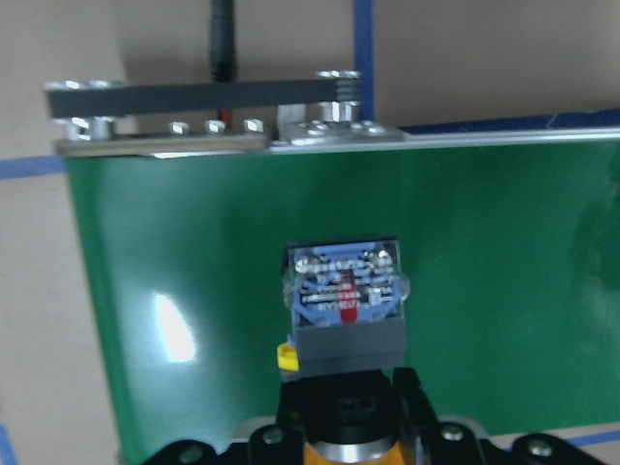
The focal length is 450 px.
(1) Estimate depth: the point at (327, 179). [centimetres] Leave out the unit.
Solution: 17.8
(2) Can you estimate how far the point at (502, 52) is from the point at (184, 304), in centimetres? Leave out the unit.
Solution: 20.5
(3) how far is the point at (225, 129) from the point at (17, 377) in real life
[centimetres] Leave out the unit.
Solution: 21.7
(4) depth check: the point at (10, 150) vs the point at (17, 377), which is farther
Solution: point at (17, 377)
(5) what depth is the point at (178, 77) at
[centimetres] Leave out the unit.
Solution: 22.7
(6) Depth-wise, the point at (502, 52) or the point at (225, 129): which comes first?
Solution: point at (225, 129)
